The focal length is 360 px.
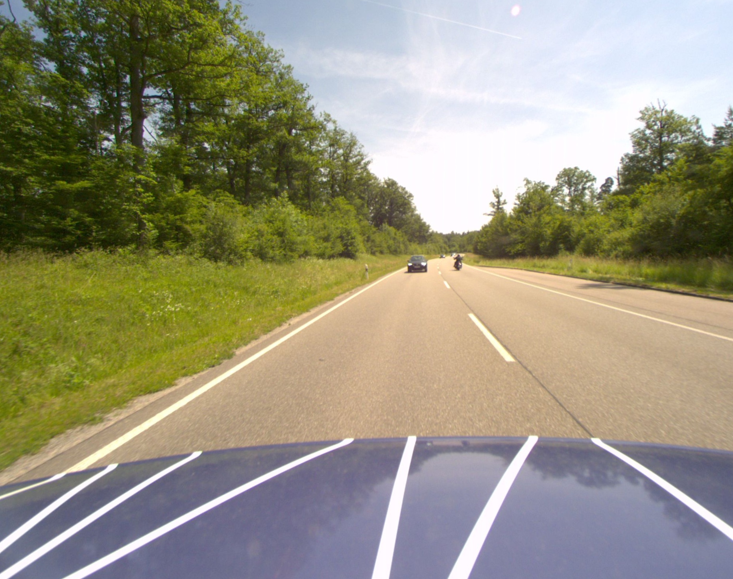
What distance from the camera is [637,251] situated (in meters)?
22.7

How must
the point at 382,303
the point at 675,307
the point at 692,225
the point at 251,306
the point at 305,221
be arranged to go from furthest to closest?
the point at 305,221 > the point at 692,225 > the point at 251,306 > the point at 382,303 > the point at 675,307

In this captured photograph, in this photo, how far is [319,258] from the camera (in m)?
36.8

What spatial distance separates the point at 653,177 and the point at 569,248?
82.0 ft

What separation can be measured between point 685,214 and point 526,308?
58.6 feet

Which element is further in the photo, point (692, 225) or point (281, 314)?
point (692, 225)

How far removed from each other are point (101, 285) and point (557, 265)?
29.7 m

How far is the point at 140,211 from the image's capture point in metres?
19.8

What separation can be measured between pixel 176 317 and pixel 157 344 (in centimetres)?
204

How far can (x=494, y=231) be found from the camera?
5760cm

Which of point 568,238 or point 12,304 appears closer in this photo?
point 12,304

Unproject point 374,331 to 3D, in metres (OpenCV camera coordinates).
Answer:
(0.25, 0.92, 8.11)

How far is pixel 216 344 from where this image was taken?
815 cm

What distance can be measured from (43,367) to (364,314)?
254 inches

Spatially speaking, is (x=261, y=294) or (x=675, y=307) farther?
(x=261, y=294)

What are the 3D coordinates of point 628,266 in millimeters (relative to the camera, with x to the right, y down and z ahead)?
(15976, -1366, 19750)

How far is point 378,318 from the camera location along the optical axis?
9.68 m

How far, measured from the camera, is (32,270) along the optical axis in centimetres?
1254

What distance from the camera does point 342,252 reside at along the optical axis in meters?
43.8

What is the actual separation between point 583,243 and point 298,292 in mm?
27739

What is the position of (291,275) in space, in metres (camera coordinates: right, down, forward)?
(-4.29, -0.88, 22.21)

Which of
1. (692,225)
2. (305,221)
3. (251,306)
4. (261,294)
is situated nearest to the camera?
(251,306)

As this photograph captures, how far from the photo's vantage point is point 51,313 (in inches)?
358
